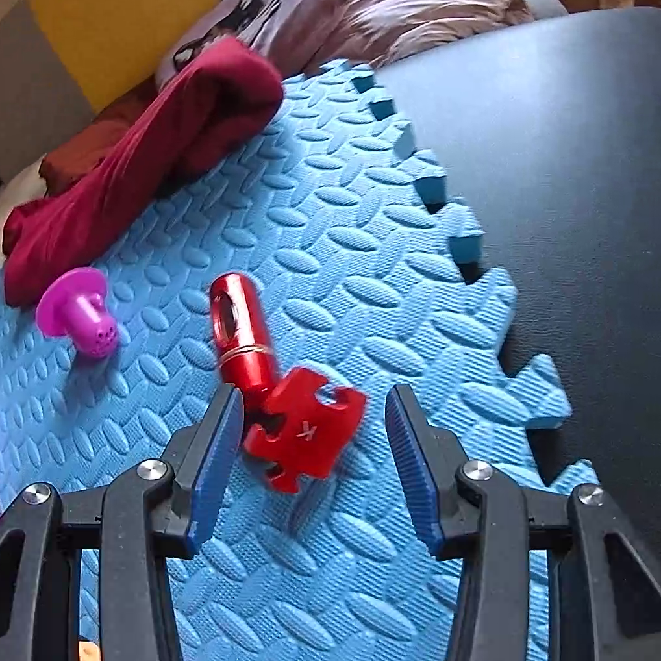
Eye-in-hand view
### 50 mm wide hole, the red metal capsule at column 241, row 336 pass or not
yes

